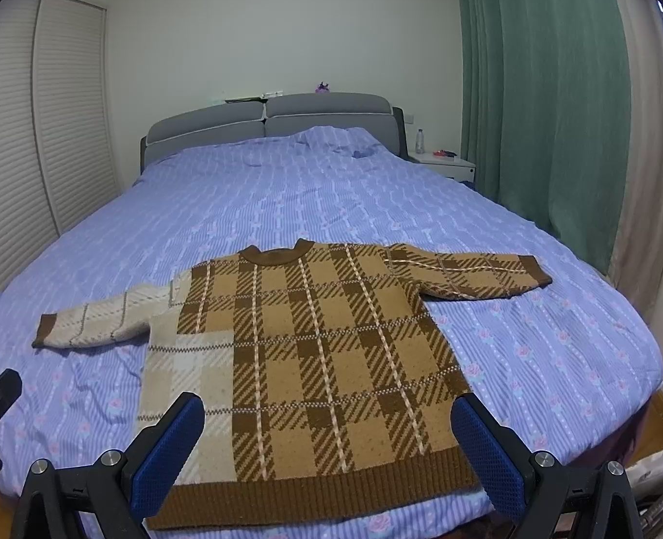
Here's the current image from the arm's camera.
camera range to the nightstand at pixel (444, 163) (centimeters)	208
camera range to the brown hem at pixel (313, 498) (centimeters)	21
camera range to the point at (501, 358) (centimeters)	33
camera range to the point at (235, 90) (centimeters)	192
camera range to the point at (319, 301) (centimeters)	42
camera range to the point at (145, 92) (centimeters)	177
